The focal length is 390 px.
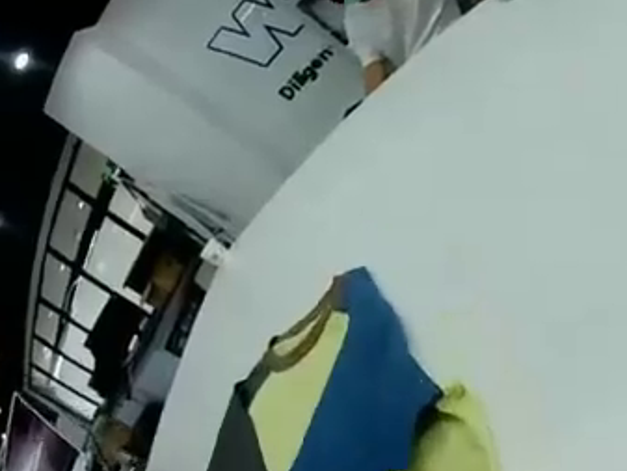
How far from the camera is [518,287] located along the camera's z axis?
0.491ft

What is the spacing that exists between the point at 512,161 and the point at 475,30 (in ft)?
0.725

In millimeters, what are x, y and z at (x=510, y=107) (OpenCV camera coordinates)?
(121, -88, 222)

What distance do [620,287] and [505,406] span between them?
64 millimetres

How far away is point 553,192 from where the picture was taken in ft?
0.526

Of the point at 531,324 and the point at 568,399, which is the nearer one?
the point at 568,399

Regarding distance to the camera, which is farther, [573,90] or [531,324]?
[573,90]

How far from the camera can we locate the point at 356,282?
239mm

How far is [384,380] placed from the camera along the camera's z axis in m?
0.164

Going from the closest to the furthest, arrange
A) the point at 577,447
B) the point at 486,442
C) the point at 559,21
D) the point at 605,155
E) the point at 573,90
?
the point at 577,447, the point at 486,442, the point at 605,155, the point at 573,90, the point at 559,21

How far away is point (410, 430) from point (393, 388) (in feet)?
0.086

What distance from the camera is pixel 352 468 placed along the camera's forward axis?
0.141 meters

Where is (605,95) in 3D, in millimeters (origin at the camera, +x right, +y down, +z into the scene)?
(150, -86, 161)

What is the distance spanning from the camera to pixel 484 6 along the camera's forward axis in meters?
0.355

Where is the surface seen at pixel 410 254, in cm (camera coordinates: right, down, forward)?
(5.6, 1.0, 22.3)

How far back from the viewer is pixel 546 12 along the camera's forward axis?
0.834 ft

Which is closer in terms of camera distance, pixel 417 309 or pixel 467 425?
pixel 467 425

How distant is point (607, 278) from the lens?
0.383ft

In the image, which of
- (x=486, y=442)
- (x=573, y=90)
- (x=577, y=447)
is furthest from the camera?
(x=573, y=90)

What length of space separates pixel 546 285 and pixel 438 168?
0.419ft

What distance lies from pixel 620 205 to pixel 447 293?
0.093 metres

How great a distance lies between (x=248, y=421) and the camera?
0.832 feet

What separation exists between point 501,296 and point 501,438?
62mm
